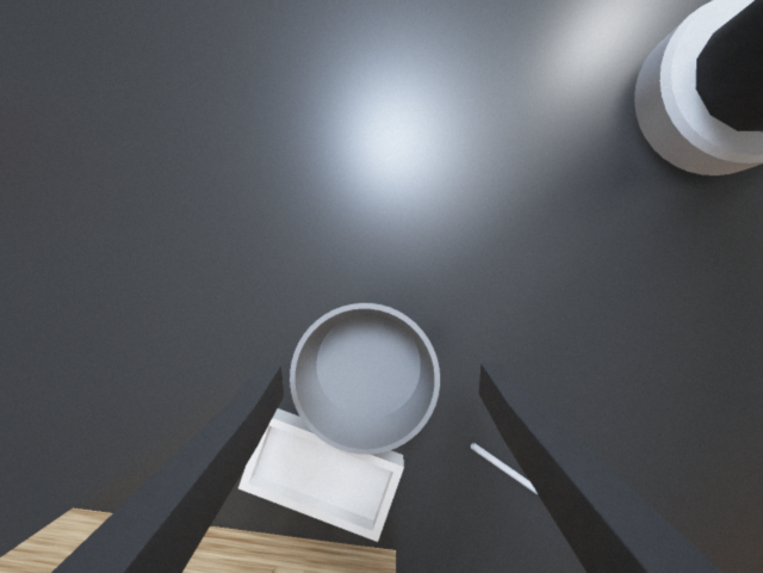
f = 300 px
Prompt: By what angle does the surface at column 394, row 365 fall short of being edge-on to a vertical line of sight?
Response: 90 degrees

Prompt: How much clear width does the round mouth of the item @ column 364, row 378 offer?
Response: 7 centimeters

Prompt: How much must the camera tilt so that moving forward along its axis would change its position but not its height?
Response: 88 degrees

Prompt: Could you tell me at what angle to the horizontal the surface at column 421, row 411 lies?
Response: 83 degrees

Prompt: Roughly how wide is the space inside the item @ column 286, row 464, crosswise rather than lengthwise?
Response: 3 centimeters

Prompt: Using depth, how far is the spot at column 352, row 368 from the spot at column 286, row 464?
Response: 7 centimeters

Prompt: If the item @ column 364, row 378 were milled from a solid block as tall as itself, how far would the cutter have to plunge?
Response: 3 centimeters

